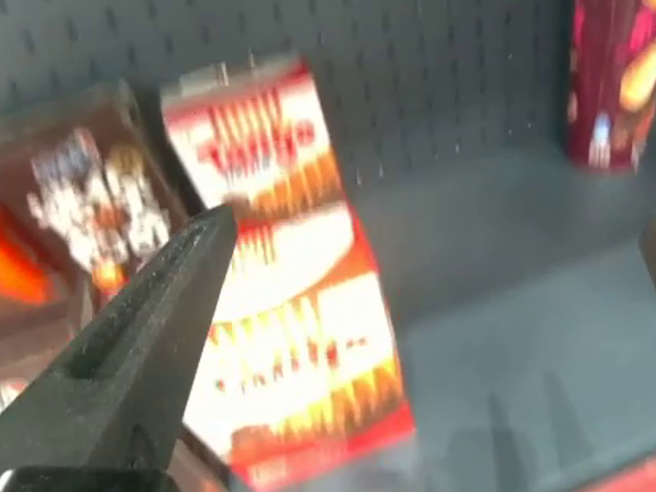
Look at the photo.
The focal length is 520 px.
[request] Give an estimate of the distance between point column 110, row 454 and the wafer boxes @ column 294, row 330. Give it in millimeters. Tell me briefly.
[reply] 136 mm or so.
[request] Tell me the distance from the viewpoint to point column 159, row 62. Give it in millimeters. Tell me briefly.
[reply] I'd estimate 363 mm.
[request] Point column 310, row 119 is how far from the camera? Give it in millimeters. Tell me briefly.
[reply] Looks like 356 mm.
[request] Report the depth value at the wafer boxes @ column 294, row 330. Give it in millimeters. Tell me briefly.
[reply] The depth is 212 mm.
